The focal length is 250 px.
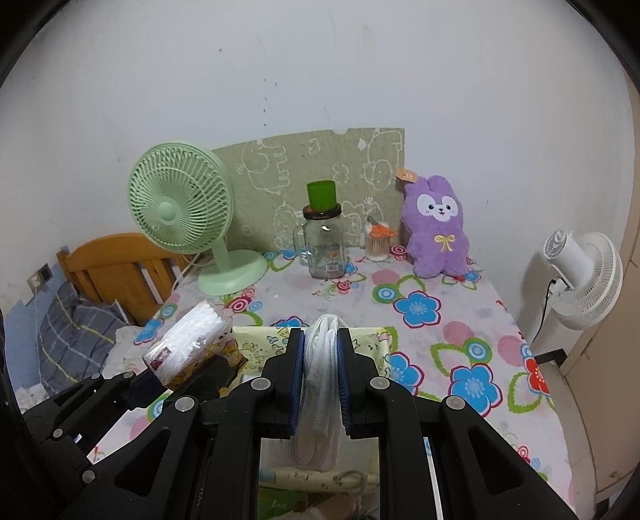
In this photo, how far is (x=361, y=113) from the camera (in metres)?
0.436

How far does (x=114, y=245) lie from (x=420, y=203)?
3.081 ft

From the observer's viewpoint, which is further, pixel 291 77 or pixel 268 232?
pixel 268 232

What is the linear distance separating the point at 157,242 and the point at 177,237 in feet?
0.211

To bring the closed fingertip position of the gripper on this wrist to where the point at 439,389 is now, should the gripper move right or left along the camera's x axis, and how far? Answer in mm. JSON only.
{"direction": "right", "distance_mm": 151}

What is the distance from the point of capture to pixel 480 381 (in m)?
0.251

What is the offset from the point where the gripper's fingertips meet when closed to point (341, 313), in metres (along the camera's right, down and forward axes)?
(0.038, 0.028, 0.279)

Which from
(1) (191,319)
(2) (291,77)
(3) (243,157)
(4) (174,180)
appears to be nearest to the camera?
(1) (191,319)

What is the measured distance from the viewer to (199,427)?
0.199 feet

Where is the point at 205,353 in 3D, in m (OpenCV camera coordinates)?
(-0.057, 0.040, 0.111)

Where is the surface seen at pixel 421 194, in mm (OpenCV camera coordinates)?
(213, -165, 457)

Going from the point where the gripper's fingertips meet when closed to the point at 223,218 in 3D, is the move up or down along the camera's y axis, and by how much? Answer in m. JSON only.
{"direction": "up", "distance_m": 0.131}

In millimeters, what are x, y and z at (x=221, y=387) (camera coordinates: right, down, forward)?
(-53, 61, 116)

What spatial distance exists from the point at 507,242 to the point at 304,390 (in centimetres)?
71.4

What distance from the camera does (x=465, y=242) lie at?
0.437m

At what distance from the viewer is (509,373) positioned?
246 millimetres

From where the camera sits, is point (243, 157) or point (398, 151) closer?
point (398, 151)

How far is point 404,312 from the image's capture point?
38.7 cm

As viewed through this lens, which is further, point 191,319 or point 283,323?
point 283,323

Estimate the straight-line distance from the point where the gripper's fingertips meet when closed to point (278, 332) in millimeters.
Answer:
133

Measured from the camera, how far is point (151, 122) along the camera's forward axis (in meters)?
0.450

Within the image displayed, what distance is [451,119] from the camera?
1.339 feet

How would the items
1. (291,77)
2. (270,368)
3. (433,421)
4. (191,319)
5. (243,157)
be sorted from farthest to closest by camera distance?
(243,157), (291,77), (191,319), (270,368), (433,421)

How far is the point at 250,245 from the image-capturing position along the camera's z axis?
25.02 inches

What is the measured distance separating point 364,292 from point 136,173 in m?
0.469

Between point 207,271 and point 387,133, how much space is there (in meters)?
0.513

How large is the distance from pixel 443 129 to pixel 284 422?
59.0cm
